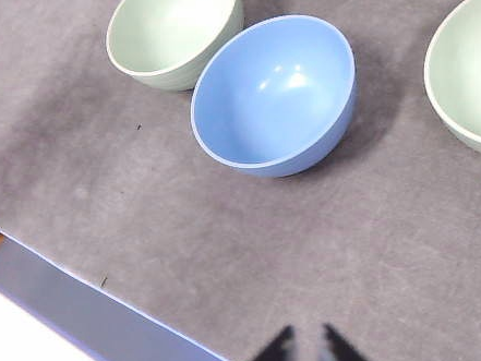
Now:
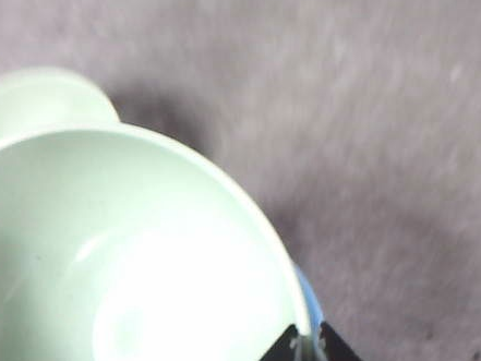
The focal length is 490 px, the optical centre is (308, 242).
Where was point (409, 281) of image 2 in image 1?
[419, 64]
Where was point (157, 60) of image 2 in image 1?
out of view
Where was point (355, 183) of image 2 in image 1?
[387, 14]
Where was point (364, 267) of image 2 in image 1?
[390, 60]
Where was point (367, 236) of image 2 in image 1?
[393, 43]
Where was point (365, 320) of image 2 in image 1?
[389, 88]
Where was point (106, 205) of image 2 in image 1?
out of view
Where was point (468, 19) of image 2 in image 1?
out of view
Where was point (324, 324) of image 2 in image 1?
on the gripper
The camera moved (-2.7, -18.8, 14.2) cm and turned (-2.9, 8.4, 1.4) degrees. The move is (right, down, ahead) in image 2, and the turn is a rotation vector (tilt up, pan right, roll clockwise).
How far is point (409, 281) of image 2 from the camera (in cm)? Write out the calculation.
Same point in image 1: (419, 64)
Lens distortion: small
Without the rotation = (419, 64) rotated by (2.9, -8.4, -1.4) degrees = (342, 38)
Disparity in y = 38 - 281 = -243 px
Pixels from centre = 38 - 242 = -204 px
Depth = (focal length * move down - pixels from centre * move ahead) / disparity = (490 * (-18.8) - (-204) * 14.2) / (-243) = (-9212 - (-2896.8)) / (-243) = -6315.2 / (-243) = 26.0 cm
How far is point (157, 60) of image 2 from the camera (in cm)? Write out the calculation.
Same point in image 1: out of view, so can't triangulate
Depth by eye ≈ 34.1 cm
